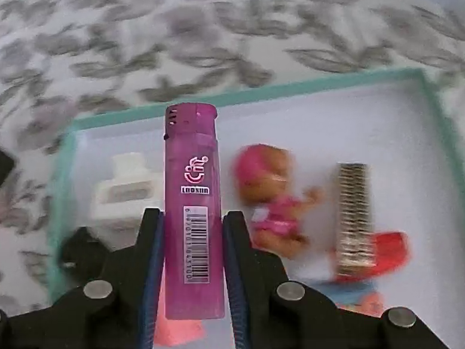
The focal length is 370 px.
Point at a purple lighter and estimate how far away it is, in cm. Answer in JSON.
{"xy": [193, 200], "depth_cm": 12.2}
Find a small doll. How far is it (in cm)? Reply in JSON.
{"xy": [263, 167], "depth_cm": 22.8}
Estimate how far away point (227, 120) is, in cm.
29.5
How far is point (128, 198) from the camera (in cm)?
25.0
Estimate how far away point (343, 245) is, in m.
0.194
